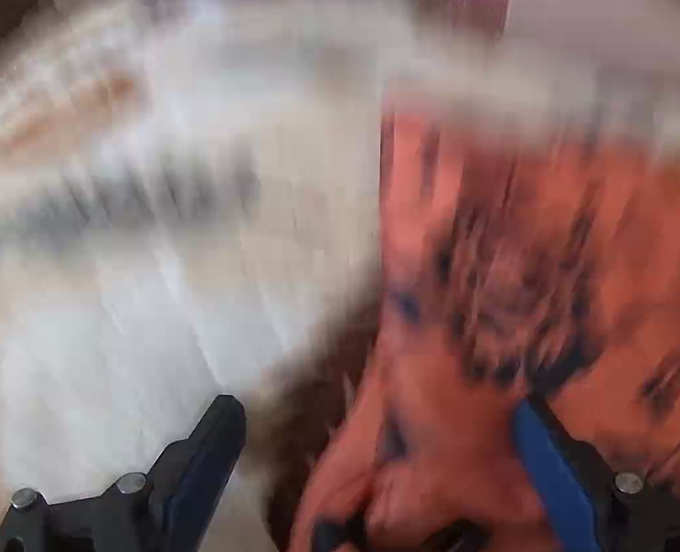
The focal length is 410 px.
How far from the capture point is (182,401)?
0.381 feet

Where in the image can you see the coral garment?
(610, 367)

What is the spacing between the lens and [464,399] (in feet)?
0.35

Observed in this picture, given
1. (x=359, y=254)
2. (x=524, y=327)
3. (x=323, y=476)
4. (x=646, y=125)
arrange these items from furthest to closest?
(x=646, y=125) > (x=359, y=254) > (x=524, y=327) > (x=323, y=476)

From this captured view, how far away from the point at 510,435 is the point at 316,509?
0.188ft

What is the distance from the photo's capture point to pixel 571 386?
0.361 ft

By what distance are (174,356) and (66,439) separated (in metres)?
0.05

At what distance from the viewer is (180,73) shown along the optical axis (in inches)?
9.41

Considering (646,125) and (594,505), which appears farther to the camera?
(646,125)

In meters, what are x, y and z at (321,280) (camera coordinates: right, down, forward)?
(-0.007, 0.002, 0.146)

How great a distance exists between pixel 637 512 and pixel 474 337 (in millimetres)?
73

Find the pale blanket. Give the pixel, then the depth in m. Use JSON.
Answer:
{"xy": [79, 354], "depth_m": 0.122}

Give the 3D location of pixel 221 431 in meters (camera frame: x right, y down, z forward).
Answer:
(-0.030, 0.038, 0.093)

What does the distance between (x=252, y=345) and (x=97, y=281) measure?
0.233 feet

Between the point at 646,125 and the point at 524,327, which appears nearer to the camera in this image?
the point at 524,327

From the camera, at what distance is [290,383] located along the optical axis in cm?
12.2

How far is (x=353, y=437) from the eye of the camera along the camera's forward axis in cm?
10.7

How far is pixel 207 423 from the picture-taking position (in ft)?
0.31

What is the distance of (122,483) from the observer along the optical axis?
0.07m
